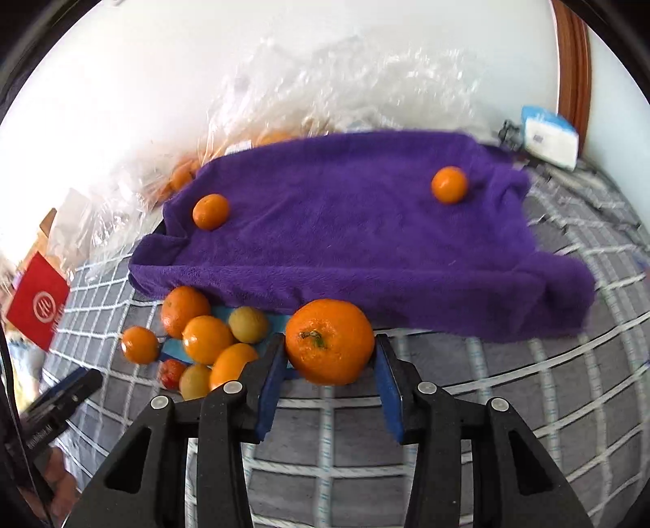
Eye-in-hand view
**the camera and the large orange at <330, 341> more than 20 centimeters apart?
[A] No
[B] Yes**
A

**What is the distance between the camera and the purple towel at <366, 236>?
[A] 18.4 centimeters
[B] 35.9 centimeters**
A

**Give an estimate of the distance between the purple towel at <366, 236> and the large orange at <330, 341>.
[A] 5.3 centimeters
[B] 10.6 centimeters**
B

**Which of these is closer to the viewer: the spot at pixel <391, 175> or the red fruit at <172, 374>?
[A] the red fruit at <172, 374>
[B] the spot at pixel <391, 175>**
A

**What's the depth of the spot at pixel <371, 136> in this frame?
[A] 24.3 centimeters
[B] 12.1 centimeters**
A

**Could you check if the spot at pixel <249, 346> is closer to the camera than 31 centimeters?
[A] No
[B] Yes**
B

